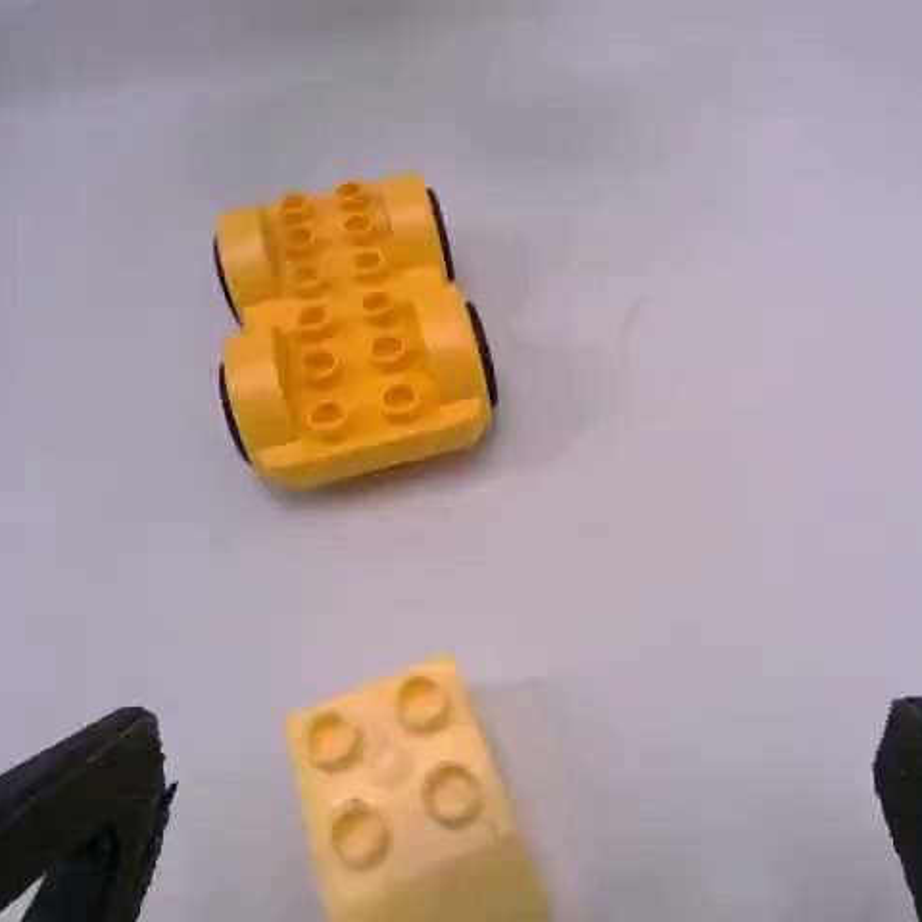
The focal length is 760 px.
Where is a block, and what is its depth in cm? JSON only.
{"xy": [406, 796], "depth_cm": 12.1}
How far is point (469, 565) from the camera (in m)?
0.168
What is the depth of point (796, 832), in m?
0.134
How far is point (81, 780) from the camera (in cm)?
7.9
